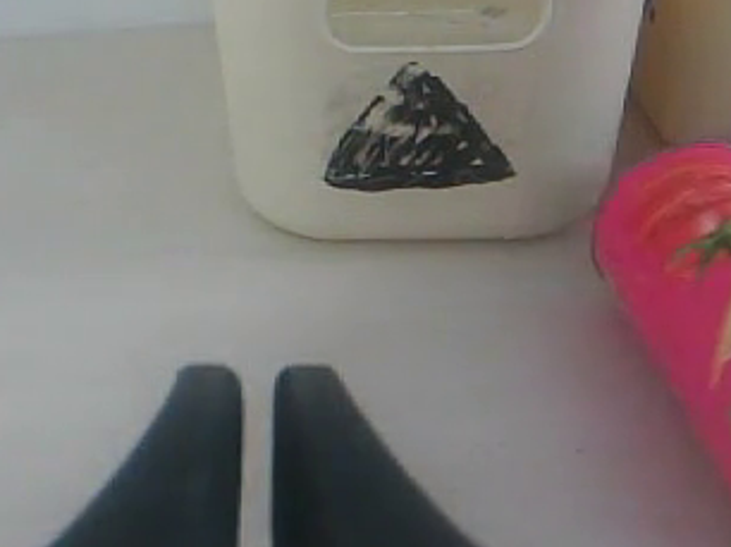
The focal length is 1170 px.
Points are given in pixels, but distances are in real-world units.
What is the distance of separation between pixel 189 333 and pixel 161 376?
0.03 meters

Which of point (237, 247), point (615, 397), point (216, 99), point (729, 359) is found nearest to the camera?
point (729, 359)

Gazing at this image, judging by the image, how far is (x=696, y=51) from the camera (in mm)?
492

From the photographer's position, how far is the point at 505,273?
0.47 meters

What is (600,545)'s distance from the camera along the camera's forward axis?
36.1 centimetres

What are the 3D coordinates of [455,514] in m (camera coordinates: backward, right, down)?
(-0.370, 0.027, 0.073)

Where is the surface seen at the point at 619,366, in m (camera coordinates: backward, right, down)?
(-0.424, 0.088, 0.032)

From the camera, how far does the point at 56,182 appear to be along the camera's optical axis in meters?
0.53

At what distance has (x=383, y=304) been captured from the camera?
1.484 ft

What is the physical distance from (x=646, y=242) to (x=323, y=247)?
0.458 feet

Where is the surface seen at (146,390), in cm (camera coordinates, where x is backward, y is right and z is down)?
(-41.3, -7.7, 4.1)

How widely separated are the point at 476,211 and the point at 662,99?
0.391ft

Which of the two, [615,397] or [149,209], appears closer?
[615,397]

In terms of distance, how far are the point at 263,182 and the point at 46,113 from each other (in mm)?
164

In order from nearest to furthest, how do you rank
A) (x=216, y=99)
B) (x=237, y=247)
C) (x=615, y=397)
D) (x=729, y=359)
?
1. (x=729, y=359)
2. (x=615, y=397)
3. (x=237, y=247)
4. (x=216, y=99)

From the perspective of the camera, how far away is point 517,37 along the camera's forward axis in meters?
0.43

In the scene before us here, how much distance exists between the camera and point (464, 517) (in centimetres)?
36.9

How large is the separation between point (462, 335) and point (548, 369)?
0.03 m

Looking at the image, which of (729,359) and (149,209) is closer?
(729,359)

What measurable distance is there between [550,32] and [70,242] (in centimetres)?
21.5

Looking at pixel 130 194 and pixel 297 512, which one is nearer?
pixel 297 512

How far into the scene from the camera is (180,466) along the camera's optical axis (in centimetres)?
9.1

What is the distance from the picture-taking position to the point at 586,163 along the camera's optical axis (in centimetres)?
46.1
